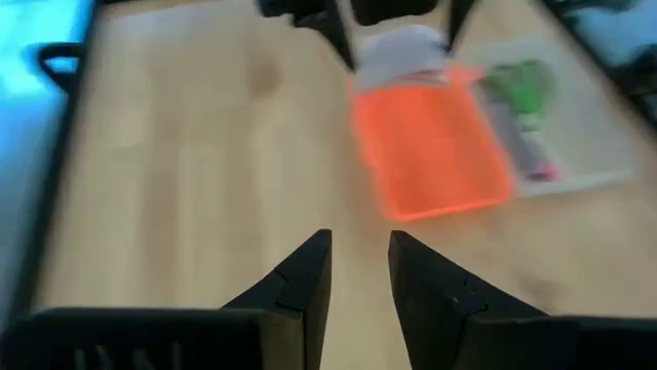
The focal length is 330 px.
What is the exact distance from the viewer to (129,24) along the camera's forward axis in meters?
0.58

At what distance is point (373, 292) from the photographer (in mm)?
330

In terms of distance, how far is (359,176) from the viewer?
396mm

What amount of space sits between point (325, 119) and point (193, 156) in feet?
0.58

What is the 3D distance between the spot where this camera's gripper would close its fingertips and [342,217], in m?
0.26

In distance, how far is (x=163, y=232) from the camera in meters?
0.38

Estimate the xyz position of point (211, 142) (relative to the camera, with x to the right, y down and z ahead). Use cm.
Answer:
(-15.7, -6.0, 43.6)

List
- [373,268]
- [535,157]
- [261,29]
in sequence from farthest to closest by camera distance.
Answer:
[261,29], [535,157], [373,268]

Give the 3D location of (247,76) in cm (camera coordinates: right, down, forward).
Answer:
(-12.4, -16.5, 49.2)

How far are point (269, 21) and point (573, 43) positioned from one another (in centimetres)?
46.9

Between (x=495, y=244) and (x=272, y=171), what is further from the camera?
(x=272, y=171)

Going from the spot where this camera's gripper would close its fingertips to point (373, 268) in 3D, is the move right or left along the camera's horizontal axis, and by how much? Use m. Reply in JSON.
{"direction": "right", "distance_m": 0.033}

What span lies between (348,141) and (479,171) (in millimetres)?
159

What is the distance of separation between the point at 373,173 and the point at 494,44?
28.9 centimetres

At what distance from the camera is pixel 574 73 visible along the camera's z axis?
45.4cm

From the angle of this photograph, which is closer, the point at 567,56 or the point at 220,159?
the point at 220,159

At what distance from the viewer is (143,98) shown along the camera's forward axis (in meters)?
0.49

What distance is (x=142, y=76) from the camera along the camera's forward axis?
50.9 centimetres

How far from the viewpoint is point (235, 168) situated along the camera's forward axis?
1.356 ft

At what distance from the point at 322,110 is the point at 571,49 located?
37.2 cm

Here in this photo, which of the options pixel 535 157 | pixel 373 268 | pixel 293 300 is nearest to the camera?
pixel 293 300

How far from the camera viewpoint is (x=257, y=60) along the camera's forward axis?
0.51 m

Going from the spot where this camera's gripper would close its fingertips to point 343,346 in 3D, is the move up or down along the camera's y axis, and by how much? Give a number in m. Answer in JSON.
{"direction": "down", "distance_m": 0.128}

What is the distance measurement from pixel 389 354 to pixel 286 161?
9.47 inches

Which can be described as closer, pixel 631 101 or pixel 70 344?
pixel 70 344

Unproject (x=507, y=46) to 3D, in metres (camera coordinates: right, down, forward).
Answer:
(0.259, -0.208, 0.484)

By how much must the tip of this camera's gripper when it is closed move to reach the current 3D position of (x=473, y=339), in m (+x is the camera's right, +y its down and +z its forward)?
(0.013, 0.006, -0.055)
